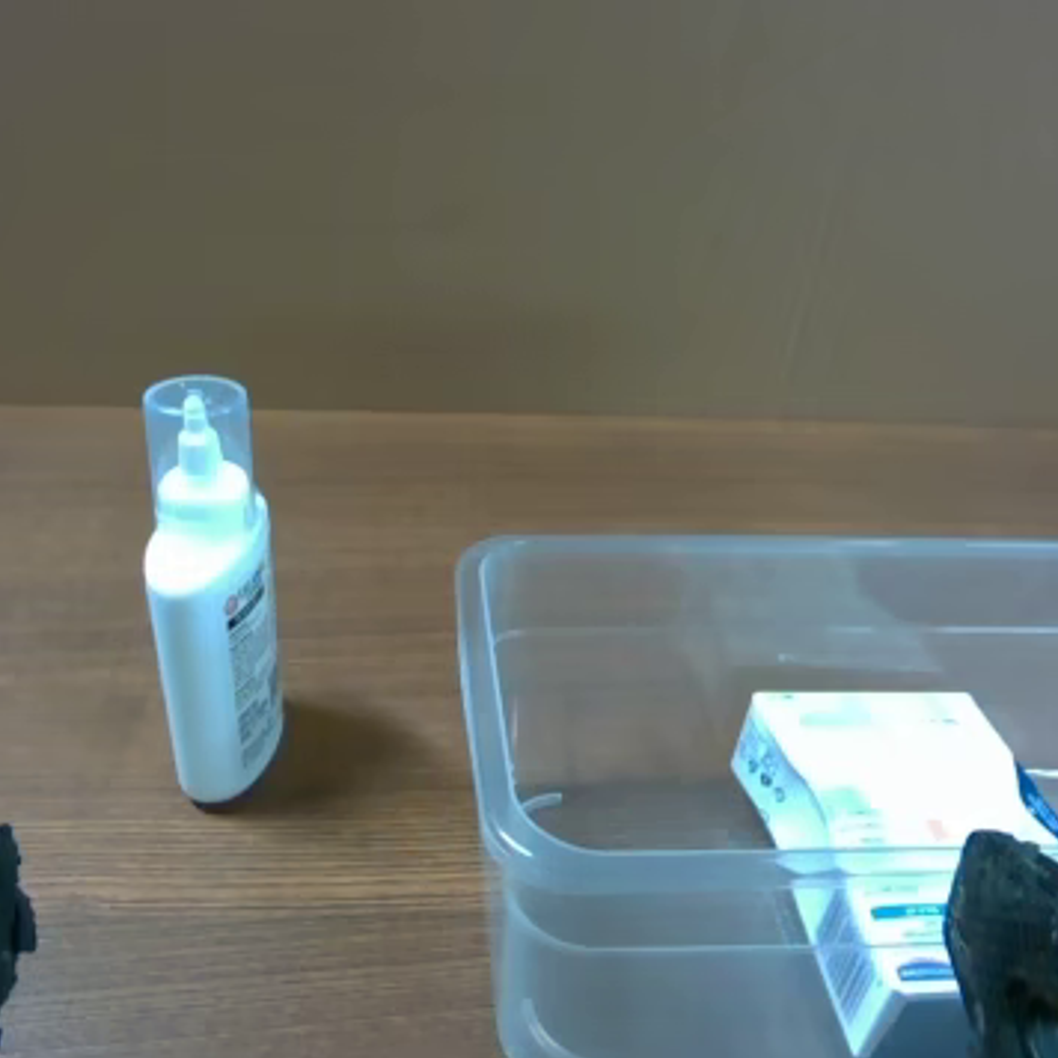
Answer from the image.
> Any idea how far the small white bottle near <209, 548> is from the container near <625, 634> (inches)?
5.3 inches
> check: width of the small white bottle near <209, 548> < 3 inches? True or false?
True
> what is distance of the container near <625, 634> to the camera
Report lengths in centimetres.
31.5 centimetres
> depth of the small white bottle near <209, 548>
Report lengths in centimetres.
28.6 centimetres
